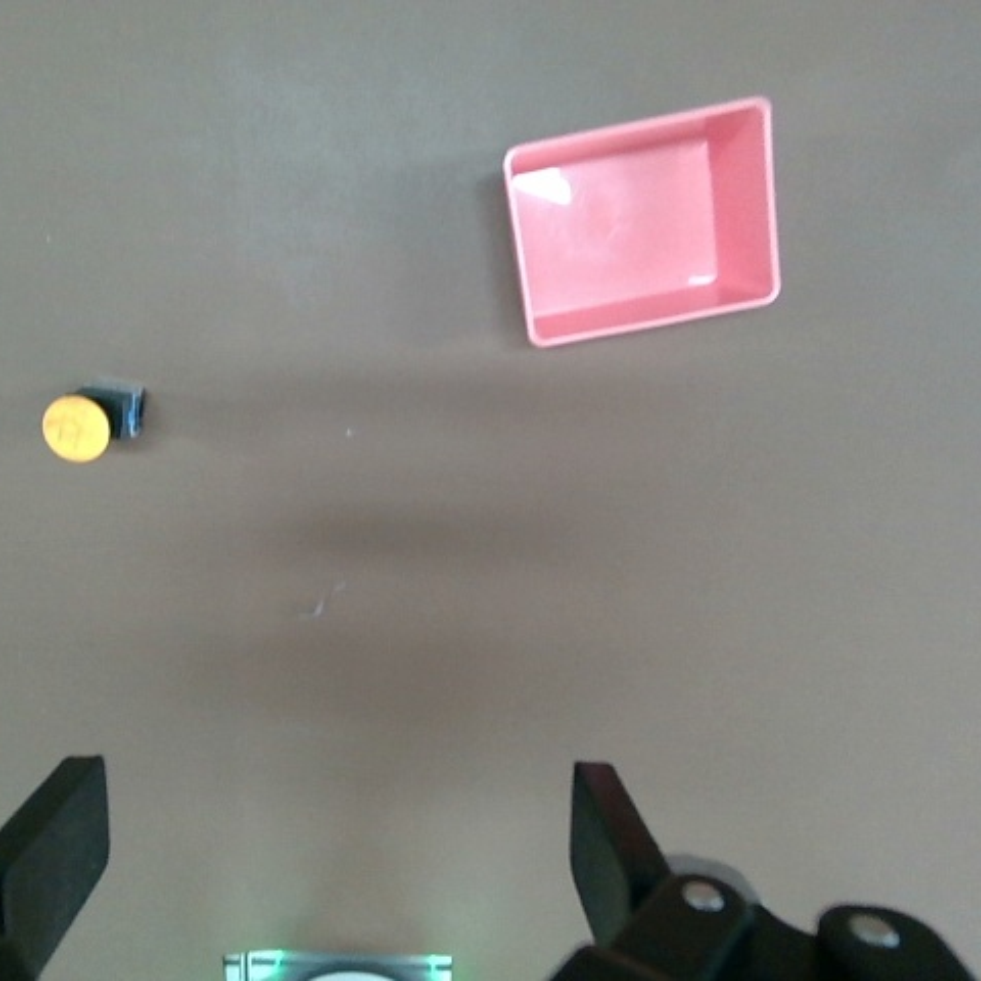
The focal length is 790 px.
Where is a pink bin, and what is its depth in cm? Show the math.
Position in the image: (642, 219)
Edge pixels: (516, 247), (773, 199)
Size in pixels = sqrt((773 - 516)**2 + (247 - 199)**2) = 261 px
True size ~ 14.9 cm
Distance = focal length * true size / size in pixels = 790 * 14.9 / 261 = 45.1 cm
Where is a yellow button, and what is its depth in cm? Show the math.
Position in the image: (74, 424)
Edge pixels: (43, 428), (109, 428)
Size in pixels = 109 - 43 = 66 px
True size ~ 3.8 cm
Distance = focal length * true size / size in pixels = 790 * 3.8 / 66 = 45.5 cm
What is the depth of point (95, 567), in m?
0.569
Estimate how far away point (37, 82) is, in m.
0.477
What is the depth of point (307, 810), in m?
0.629
